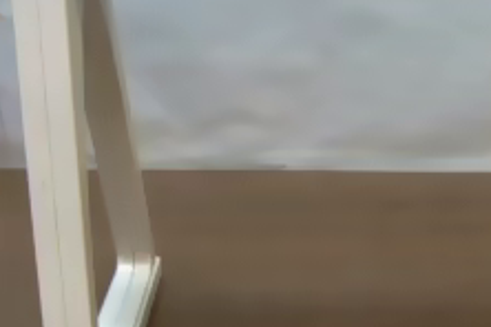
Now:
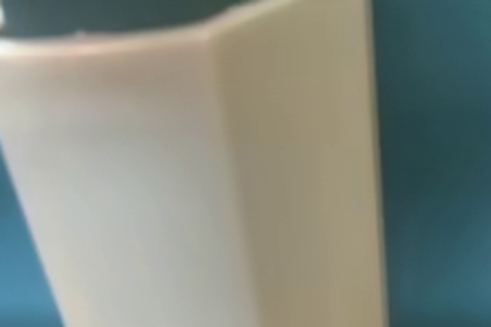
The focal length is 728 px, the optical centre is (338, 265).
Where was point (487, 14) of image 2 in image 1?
out of view
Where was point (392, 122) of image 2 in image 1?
out of view
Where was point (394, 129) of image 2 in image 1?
out of view
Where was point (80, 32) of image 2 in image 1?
out of view
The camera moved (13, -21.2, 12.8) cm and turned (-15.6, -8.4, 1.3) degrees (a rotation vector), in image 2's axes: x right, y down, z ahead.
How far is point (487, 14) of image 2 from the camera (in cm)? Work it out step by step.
In image 1: out of view, so can't triangulate
Estimated depth ≈ 7.1 cm
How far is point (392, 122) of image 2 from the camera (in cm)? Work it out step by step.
In image 1: out of view, so can't triangulate
Estimated depth ≈ 7.8 cm
